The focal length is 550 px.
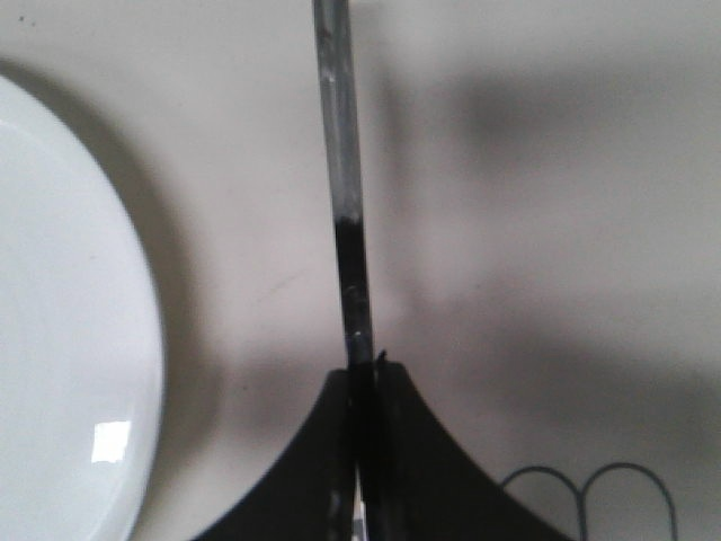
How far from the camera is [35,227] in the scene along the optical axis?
16.3 cm

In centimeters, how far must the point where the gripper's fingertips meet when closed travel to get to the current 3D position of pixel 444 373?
4.1

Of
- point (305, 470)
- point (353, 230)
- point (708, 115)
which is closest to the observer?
point (305, 470)

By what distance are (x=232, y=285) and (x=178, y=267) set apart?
17mm

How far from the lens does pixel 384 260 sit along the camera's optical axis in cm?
15.5

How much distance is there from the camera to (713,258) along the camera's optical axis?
14.7 cm

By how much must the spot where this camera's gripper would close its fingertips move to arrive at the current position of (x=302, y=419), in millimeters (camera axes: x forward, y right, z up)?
(37, -18, -13)

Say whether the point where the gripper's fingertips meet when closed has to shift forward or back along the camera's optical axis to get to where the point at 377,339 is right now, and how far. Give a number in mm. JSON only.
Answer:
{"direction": "forward", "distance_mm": 37}

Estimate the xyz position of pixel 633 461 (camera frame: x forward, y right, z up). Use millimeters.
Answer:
(145, 72, -53)

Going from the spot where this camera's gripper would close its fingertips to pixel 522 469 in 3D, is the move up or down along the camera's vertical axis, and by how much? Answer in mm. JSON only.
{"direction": "down", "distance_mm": 24}

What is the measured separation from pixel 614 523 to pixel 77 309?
0.513 feet

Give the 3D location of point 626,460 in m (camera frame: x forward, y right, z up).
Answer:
(0.145, 0.070, -0.053)

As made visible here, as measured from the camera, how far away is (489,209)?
154 millimetres

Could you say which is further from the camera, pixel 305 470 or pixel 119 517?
pixel 119 517

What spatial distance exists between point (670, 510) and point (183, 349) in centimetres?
13.6

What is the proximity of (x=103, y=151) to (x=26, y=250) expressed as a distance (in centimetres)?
3.6

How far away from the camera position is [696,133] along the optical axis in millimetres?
150

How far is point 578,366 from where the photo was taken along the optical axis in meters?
0.148

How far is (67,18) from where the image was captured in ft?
0.553

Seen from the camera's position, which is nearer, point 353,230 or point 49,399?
point 353,230

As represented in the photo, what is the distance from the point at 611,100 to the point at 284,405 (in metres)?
0.123

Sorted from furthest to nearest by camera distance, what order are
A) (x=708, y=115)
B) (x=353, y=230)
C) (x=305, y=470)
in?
(x=708, y=115) > (x=353, y=230) > (x=305, y=470)

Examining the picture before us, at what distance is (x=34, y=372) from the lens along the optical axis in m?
0.160

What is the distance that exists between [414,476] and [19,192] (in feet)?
0.480

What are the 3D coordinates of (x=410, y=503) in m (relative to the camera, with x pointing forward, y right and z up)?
(0.068, 0.007, -0.030)

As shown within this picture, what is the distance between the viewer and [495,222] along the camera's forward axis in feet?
0.503
